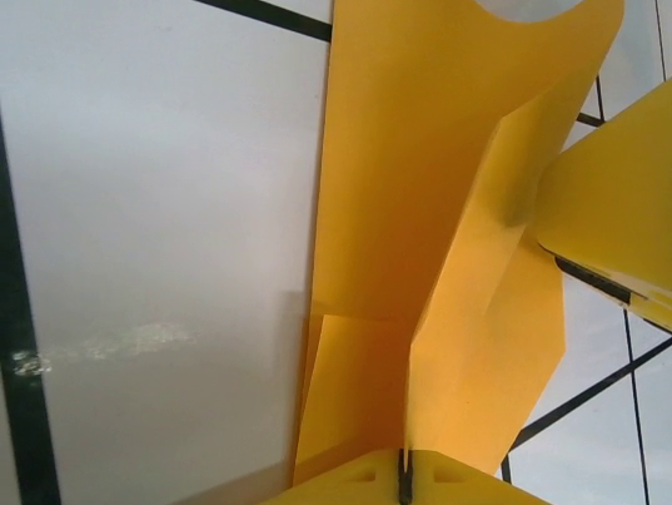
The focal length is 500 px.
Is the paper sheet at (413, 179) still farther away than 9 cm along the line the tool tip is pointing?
no

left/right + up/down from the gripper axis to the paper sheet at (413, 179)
0.2 cm right, 4.6 cm up

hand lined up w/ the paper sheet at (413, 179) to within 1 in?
no

